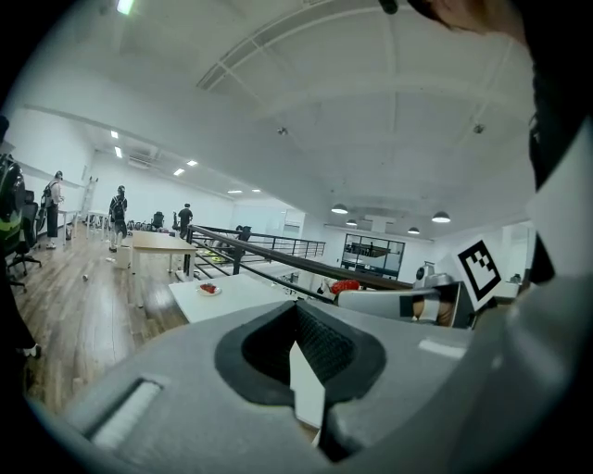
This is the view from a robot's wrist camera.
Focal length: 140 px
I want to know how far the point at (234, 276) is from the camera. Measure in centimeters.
about 106 centimeters
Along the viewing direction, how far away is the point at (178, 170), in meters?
about 4.25 meters
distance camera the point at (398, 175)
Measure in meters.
about 3.68 meters
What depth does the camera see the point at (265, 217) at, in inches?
about 259 inches
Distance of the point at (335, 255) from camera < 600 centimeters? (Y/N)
N
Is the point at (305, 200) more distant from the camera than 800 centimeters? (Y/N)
N
